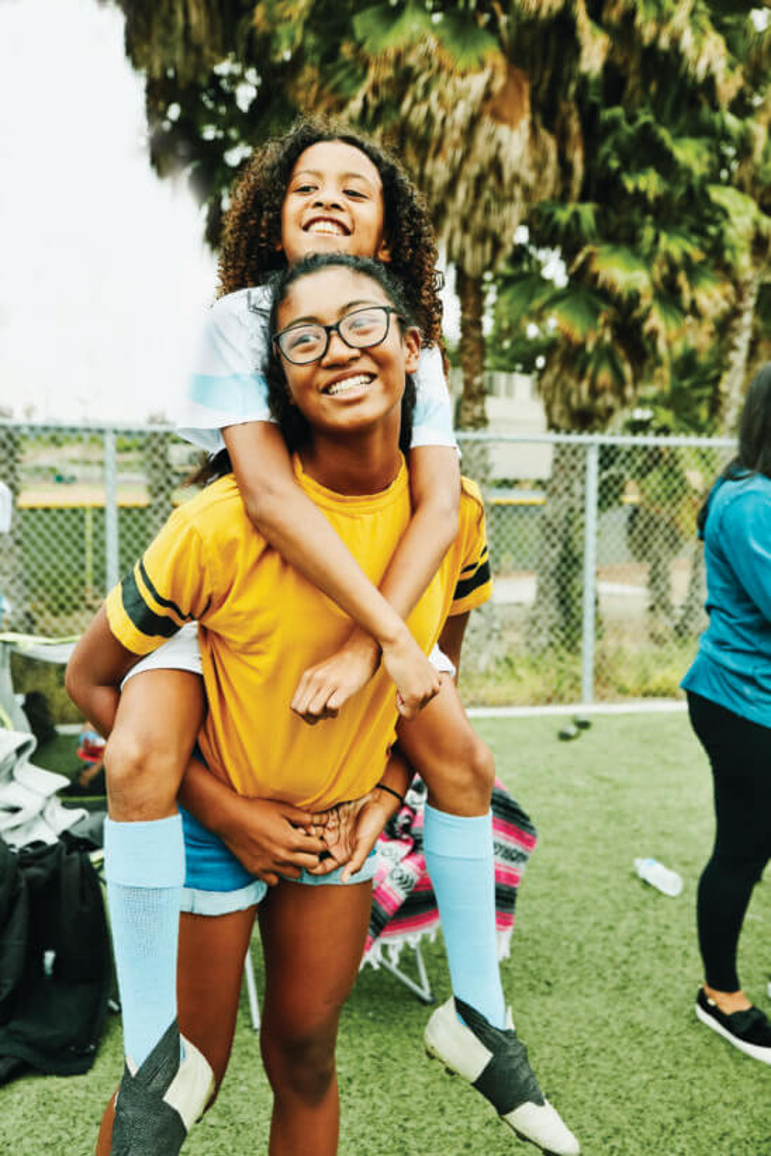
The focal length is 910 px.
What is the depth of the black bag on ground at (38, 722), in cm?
562.5
